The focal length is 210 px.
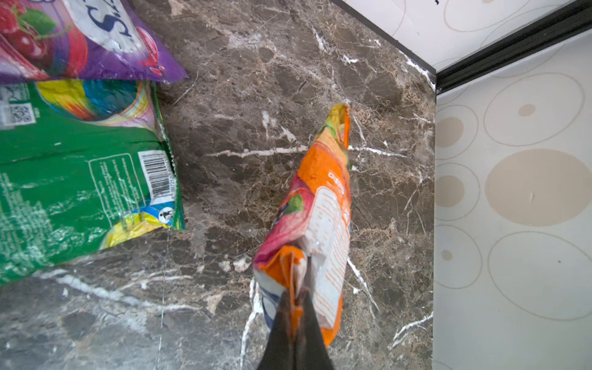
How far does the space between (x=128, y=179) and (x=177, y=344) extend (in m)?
0.126

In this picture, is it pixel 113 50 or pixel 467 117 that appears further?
pixel 467 117

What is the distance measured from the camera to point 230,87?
0.656ft

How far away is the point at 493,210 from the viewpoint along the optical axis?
33.2 centimetres

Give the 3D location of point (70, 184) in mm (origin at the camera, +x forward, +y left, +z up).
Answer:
(116, 127, 0)

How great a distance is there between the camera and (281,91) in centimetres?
22.5

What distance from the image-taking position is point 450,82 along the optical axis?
1.297 ft

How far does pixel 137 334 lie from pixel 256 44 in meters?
0.260

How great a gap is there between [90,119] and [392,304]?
350mm

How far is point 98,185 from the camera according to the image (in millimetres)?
123

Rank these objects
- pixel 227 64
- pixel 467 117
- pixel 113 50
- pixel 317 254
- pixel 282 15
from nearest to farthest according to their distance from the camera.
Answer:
1. pixel 317 254
2. pixel 113 50
3. pixel 227 64
4. pixel 282 15
5. pixel 467 117

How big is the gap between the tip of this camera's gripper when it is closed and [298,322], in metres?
0.022

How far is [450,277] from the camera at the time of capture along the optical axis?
0.369m

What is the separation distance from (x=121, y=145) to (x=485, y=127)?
0.500 m

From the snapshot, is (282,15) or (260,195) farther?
(282,15)

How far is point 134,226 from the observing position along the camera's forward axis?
134 millimetres

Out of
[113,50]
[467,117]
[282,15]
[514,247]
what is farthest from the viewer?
[467,117]

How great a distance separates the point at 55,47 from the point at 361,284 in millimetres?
315

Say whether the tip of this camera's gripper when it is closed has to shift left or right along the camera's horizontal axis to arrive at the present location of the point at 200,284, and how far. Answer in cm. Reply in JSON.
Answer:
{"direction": "left", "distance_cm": 7.9}

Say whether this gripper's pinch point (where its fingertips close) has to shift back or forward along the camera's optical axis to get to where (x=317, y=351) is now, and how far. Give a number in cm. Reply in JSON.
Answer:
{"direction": "back", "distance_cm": 3.3}

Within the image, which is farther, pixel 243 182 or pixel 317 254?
pixel 243 182

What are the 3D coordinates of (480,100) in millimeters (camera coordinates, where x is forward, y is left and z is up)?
(372, -333, 140)

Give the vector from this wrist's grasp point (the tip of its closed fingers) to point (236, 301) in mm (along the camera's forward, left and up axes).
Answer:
(91, 52, -49)

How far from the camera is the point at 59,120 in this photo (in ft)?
0.388

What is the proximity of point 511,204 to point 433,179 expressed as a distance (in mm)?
110

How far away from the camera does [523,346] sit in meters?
0.282

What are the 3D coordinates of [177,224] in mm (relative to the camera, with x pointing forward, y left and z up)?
(145, 83, -27)
